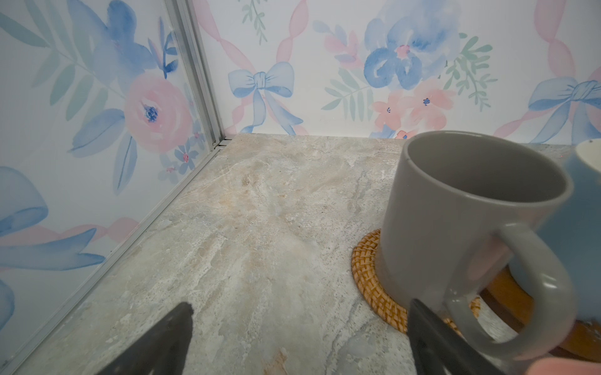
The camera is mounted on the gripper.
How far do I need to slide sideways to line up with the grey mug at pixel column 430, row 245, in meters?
Best guess: 0.083 meters right.
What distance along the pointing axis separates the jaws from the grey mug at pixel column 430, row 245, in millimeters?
The grey mug at pixel column 430, row 245: 38 millimeters.
